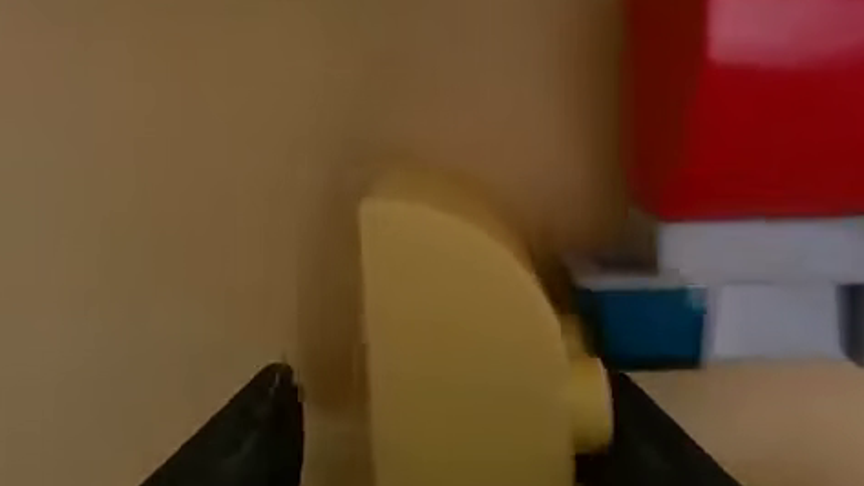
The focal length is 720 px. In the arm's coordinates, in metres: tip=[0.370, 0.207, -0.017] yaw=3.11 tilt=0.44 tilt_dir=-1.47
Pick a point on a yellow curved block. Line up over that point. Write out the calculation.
Yellow curved block: at (470, 402)
Spot straight below the gripper: (433, 404)
Offset right in the image ≈ 0.006 m
Offset up in the image ≈ 0.007 m
Image right, in the arm's axes = (cos(yaw), sin(yaw)) = (cos(3.11), sin(3.11)) = (-1.000, 0.032)
Image up, in the arm's axes = (-sin(yaw), cos(yaw)) = (-0.032, -1.000)
Move = offset right × image right + offset up × image up = 0.006 × (-1.000, 0.032) + 0.007 × (-0.032, -1.000) = (-0.006, -0.007) m
Target = tip + move = (0.370, 0.207) + (-0.006, -0.007) = (0.364, 0.200) m
Length of the move = √((-0.006)² + (-0.007)²) = 0.009 m
Lined up already (within 0.02 m)? 0.009 < 0.02, so yes
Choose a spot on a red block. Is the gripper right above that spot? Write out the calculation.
Red block: at (826, 75)
Spot straight below the gripper: (433, 404)
Offset right in the image ≈ 0.040 m
Offset up in the image ≈ 0.041 m
Image right, in the arm's axes = (cos(yaw), sin(yaw)) = (cos(3.11), sin(3.11)) = (-1.000, 0.032)
Image up, in the arm's axes = (-sin(yaw), cos(yaw)) = (-0.032, -1.000)
Move = offset right × image right + offset up × image up = 0.040 × (-1.000, 0.032) + 0.041 × (-0.032, -1.000) = (-0.041, -0.040) m
Target = tip + move = (0.370, 0.207) + (-0.041, -0.040) = (0.329, 0.167) m
Length of the move = √((-0.041)² + (-0.040)²) = 0.057 m
Lined up (within 0.02 m)? 0.057 ≥ 0.02, so no
